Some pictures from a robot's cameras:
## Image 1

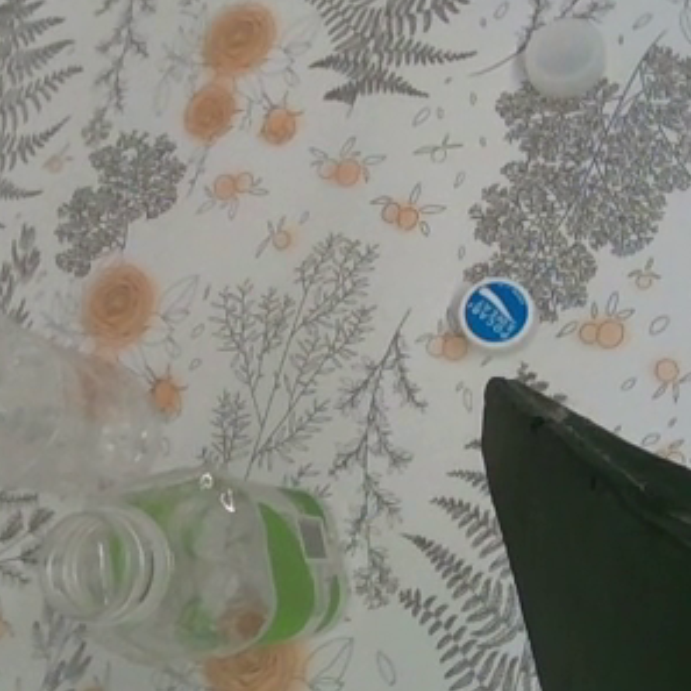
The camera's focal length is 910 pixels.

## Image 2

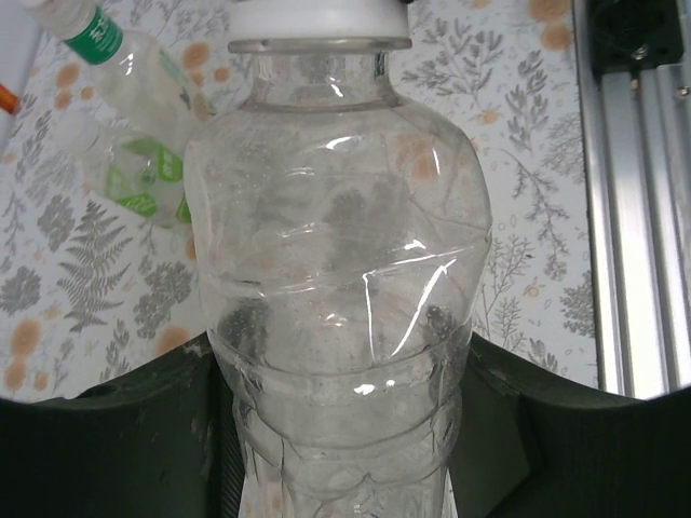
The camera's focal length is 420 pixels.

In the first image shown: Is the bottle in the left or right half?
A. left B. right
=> A
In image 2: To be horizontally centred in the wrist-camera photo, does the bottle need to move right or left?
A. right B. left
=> A
